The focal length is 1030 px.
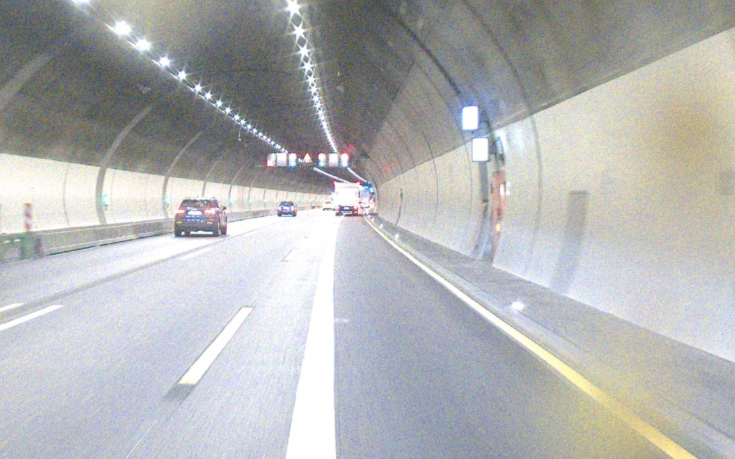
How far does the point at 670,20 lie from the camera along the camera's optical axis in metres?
11.3

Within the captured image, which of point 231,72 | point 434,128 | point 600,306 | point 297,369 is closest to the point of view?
point 297,369

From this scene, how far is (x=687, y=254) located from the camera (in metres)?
11.4

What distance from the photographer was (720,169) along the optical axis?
10.6m

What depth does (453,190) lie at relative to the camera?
114 ft

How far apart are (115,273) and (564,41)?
30.2 feet

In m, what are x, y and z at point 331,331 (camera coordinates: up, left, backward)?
(-1.14, 0.43, -12.15)

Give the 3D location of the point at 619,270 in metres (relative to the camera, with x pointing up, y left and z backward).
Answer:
(-0.50, -3.31, -13.63)

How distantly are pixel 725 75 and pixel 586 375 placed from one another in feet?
10.6

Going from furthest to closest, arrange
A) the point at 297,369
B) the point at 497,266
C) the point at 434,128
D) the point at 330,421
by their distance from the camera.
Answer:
the point at 434,128 > the point at 497,266 > the point at 297,369 > the point at 330,421

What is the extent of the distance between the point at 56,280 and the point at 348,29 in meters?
18.3

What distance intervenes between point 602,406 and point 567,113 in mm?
9491

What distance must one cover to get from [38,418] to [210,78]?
5098 cm

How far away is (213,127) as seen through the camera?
76753 millimetres

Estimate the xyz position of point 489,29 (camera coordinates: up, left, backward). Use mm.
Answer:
(3621, -2298, -19486)

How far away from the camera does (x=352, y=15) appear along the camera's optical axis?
3065 centimetres

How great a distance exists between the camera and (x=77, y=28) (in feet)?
116

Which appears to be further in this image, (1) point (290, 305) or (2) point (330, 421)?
(1) point (290, 305)

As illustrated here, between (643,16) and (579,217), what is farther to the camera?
(579,217)

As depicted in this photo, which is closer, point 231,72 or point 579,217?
point 579,217

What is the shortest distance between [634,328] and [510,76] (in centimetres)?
869

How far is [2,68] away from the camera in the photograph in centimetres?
3373

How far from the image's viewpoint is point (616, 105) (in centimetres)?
1404
